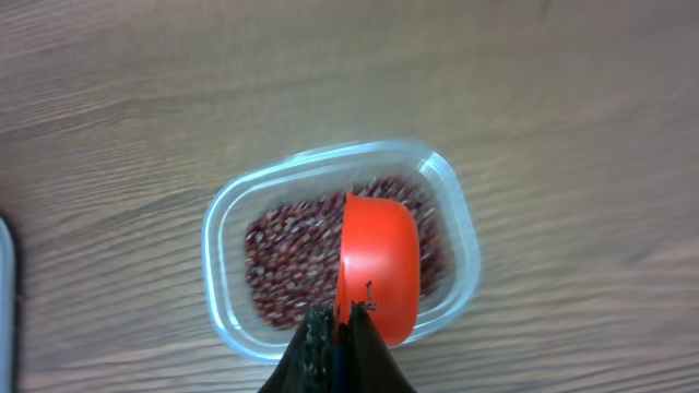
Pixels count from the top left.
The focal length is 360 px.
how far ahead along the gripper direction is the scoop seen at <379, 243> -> 1.5 in forward.
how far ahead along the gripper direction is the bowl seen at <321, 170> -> 5.6 in forward.
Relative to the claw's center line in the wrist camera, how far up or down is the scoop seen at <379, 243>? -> The scoop seen at <379, 243> is 0.1 in up.
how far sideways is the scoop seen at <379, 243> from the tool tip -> 0.5 in to the right.
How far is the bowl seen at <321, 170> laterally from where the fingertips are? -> Roughly 0.7 in to the left for the bowl seen at <321, 170>.
